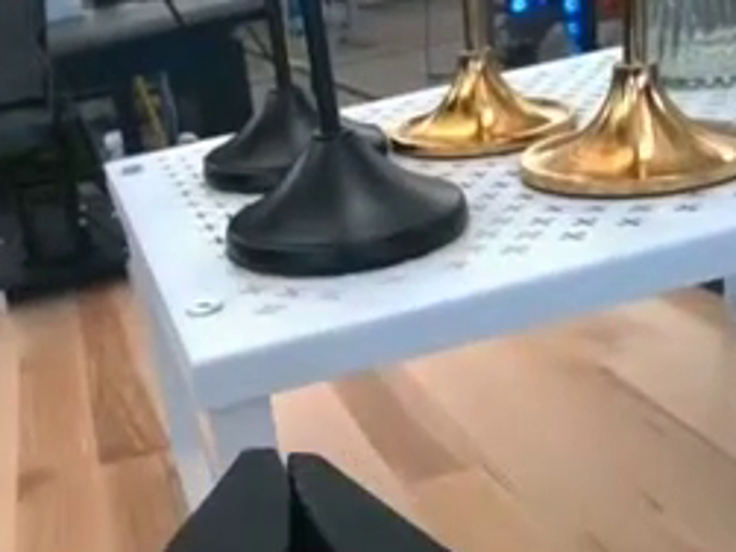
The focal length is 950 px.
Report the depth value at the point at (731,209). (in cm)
25.9 centimetres
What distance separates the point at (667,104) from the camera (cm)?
29.4 centimetres
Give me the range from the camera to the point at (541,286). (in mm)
235 millimetres
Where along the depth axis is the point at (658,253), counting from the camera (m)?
0.243 metres
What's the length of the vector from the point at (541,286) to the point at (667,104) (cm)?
9.0 centimetres
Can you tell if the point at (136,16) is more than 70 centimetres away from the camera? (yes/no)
yes
